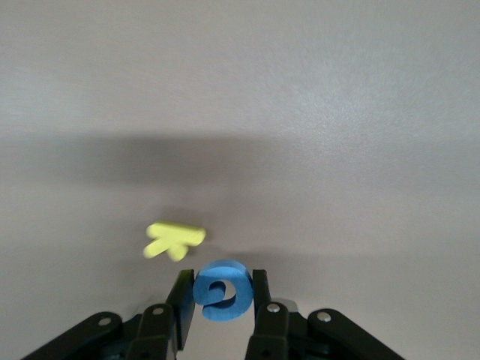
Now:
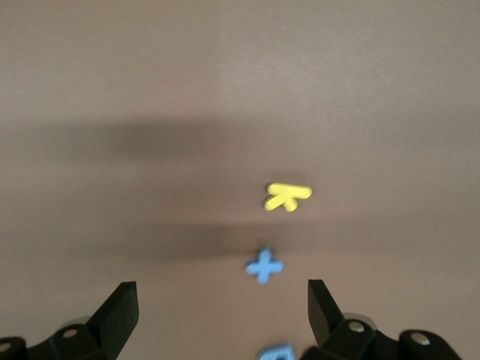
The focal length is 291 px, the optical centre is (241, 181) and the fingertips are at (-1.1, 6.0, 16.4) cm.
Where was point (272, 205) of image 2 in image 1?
[153, 251]
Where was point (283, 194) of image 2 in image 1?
[166, 238]
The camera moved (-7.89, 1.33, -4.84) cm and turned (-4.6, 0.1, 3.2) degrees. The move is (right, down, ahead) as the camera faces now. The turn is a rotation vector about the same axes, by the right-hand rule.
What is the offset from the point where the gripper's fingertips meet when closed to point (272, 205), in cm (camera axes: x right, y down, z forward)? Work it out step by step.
Match in image 1: (153, 251)
Lens distortion: small
Without the rotation = (153, 251) rotated by (4.6, -0.1, -3.2) degrees = (157, 231)
Parallax in x = 157 - 272 = -115 px
Pixels from centre = 157 - 241 = -84 px
Depth = (focal length * move right - pixels from centre * move ahead) / parallax = (291 * (-7.89) - (-84) * (-4.84)) / (-115) = (-2295.99 - 406.56) / (-115) = -2702.55 / (-115) = 23.5 cm
Right of the camera = (x - centre x) * depth / focal length = (272 - 241) * 23.5 / 291 = 2.5 cm
Down from the camera = (y - centre y) * depth / focal length = (205 - 181) * 23.5 / 291 = 1.9 cm
Offset = (right, down, depth) - fingertips = (2.5, 1.9, 23.5) - (-1.1, 6.0, 16.4) = (3.6, -4.1, 7.1) cm
Between the fingers? no
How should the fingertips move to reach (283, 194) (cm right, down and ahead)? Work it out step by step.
Match in image 1: (166, 238)
Lens distortion: small
Without the rotation = (166, 238) rotated by (4.6, -0.1, -3.2) degrees = (169, 218)
Parallax in x = 169 - 283 = -114 px
Pixels from centre = 169 - 241 = -72 px
Depth = (focal length * move right - pixels from centre * move ahead) / parallax = (291 * (-7.89) - (-72) * (-4.84)) / (-114) = (-2295.99 - 348.48) / (-114) = -2644.47 / (-114) = 23.2 cm
Right of the camera = (x - centre x) * depth / focal length = (283 - 241) * 23.2 / 291 = 3.3 cm
Down from the camera = (y - centre y) * depth / focal length = (194 - 181) * 23.2 / 291 = 1.0 cm
Offset = (right, down, depth) - fingertips = (3.3, 1.0, 23.2) - (-1.1, 6.0, 16.4) = (4.4, -5.0, 6.8) cm
Between the fingers? no
